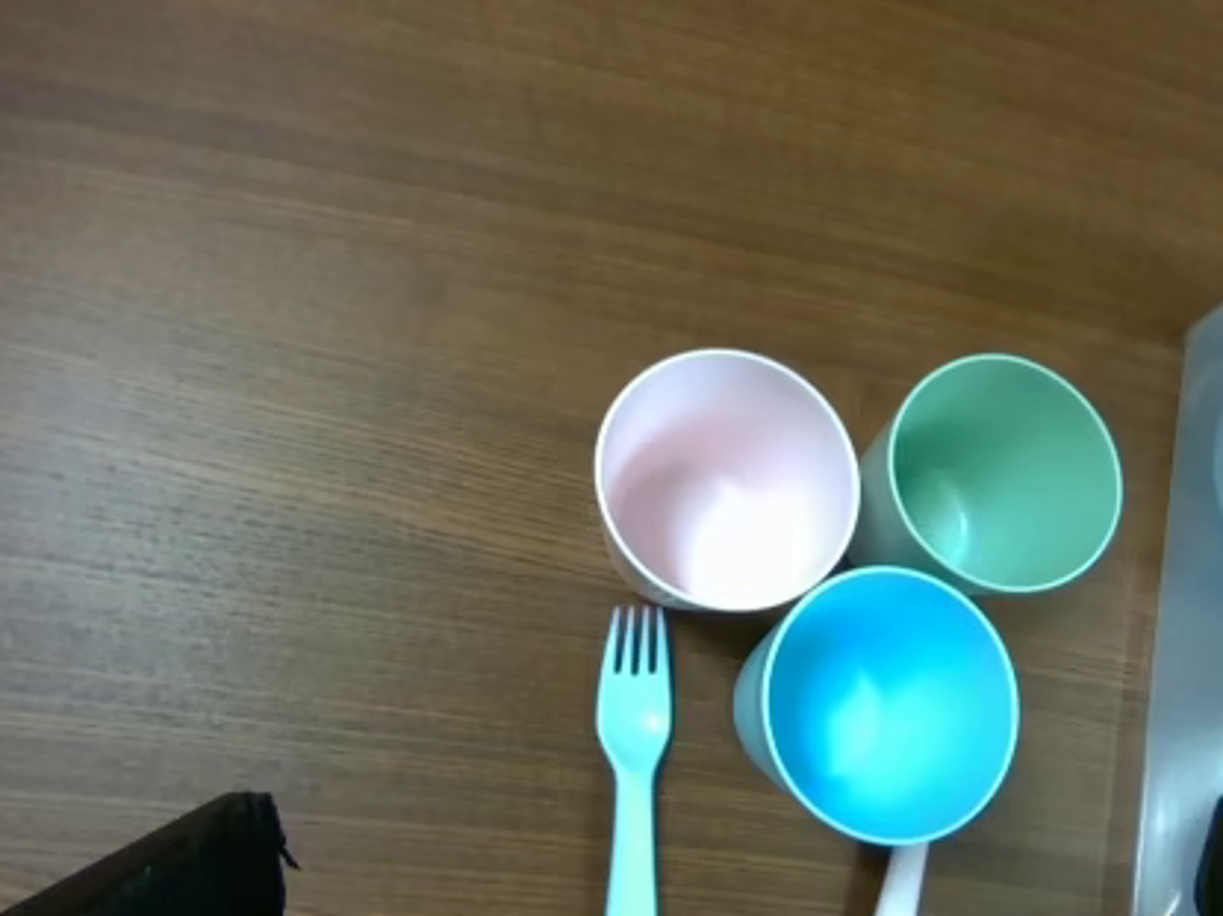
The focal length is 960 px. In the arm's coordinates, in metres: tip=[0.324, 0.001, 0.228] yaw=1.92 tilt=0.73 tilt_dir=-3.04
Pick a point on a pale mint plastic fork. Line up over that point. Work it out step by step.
Pale mint plastic fork: at (638, 667)
Going straight down, the gripper lands at: (591, 773)
Gap right in the picture ≈ 0.014 m
Gap up in the picture ≈ 0.035 m
Picture right, in the arm's axes = (cos(yaw), sin(yaw)) = (cos(1.92), sin(1.92)) = (-0.342, 0.940)
Picture up, in the arm's axes = (-sin(yaw), cos(yaw)) = (-0.940, -0.342)
Move = gap right * picture right + gap up * picture up = 0.014 * (-0.342, 0.940) + 0.035 * (-0.940, -0.342) = (-0.038, 0.001) m
Goal = tip + move = (0.324, 0.001) + (-0.038, 0.001) = (0.286, 0.002) m
Length of the move = sqrt((-0.038)^2 + 0.001^2) = 0.038 m
Lined up before moving (within 0.02 m)? 0.038 >= 0.02, so no
